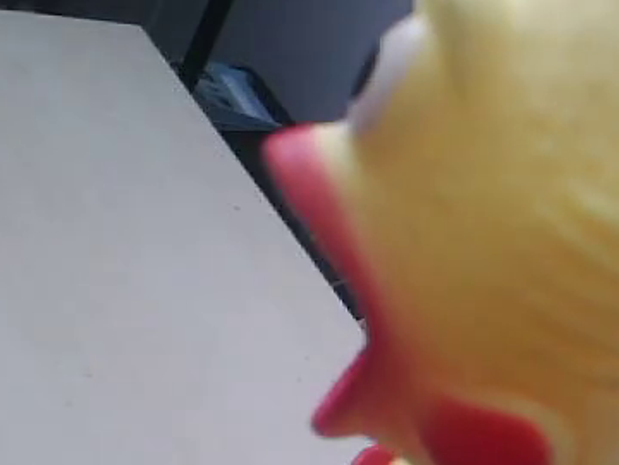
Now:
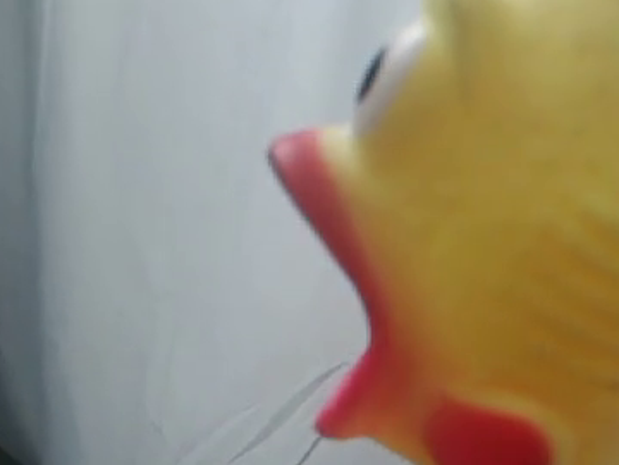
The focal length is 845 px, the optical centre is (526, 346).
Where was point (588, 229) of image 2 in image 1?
moved
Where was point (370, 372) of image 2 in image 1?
moved
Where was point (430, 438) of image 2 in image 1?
moved
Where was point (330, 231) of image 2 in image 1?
moved
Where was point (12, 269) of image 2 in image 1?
hidden
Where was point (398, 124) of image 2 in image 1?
moved
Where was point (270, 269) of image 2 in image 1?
out of view
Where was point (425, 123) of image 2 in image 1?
moved
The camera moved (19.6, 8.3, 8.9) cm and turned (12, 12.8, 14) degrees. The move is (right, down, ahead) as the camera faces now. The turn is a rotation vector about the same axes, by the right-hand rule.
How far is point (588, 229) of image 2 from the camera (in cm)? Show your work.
Same point in image 1: it moved, so can't triangulate
Depth ≈ 8.7 cm
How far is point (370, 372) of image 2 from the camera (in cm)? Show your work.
Same point in image 1: it moved, so can't triangulate
Depth ≈ 9.2 cm
